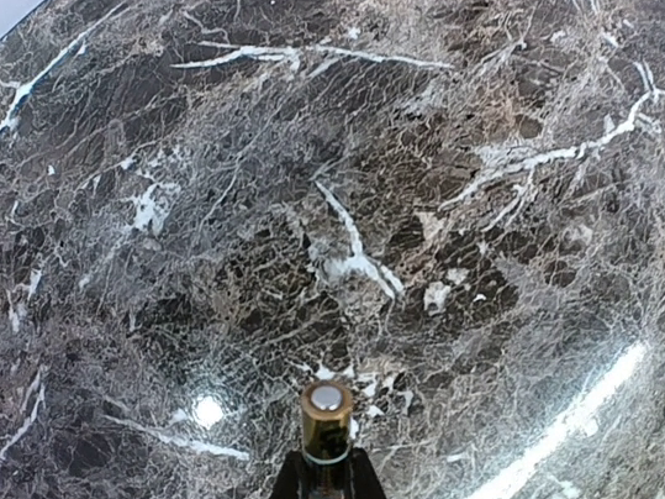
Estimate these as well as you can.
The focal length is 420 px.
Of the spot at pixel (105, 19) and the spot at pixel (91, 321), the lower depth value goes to the spot at pixel (91, 321).
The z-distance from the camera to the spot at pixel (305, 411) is 79mm.
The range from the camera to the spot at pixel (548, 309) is 199mm.
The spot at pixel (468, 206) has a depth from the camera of 211mm.
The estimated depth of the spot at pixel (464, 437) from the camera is 190mm.
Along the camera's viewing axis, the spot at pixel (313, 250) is 211mm out.
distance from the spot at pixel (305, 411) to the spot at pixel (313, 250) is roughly 135mm
